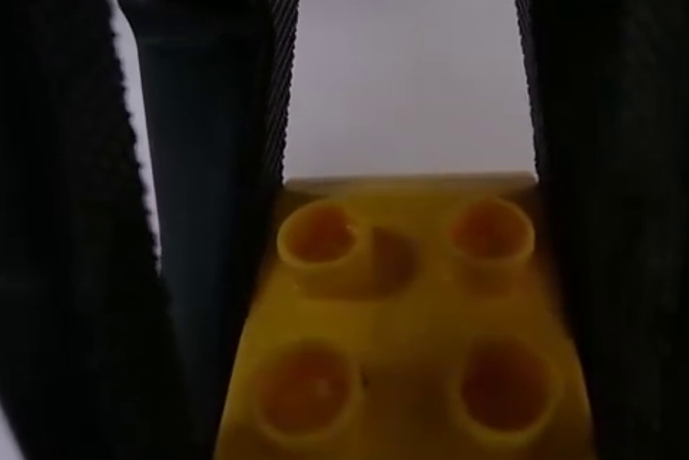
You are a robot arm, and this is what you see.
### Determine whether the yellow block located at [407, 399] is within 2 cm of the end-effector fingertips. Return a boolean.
False

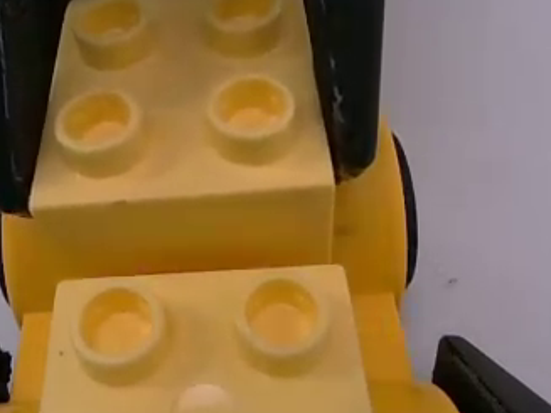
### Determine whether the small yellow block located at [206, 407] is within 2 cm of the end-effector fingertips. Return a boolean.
False

